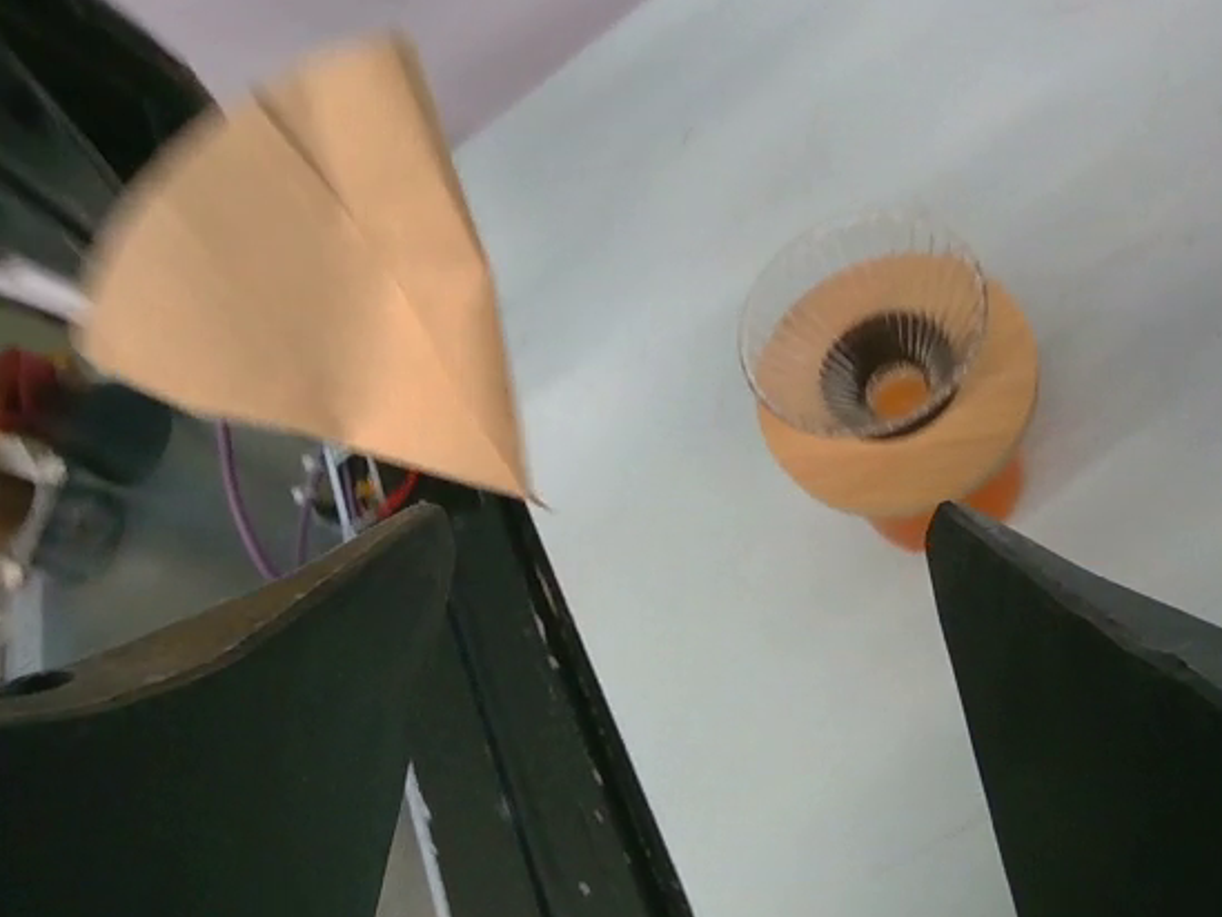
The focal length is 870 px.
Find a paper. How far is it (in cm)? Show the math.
Location: (288, 272)
Opposite edges: (117, 377), (485, 255)
Span in the image = √((485 - 117)² + (377 - 255)²) = 388 px
Actual span ≈ 9.1 cm
Depth = focal length × actual span / span in the image = 870 × 9.1 / 388 = 20.4 cm
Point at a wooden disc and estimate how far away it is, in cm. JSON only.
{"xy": [875, 479], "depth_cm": 35.7}
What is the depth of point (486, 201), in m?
0.755
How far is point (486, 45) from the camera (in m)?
0.800
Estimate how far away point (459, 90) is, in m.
0.823
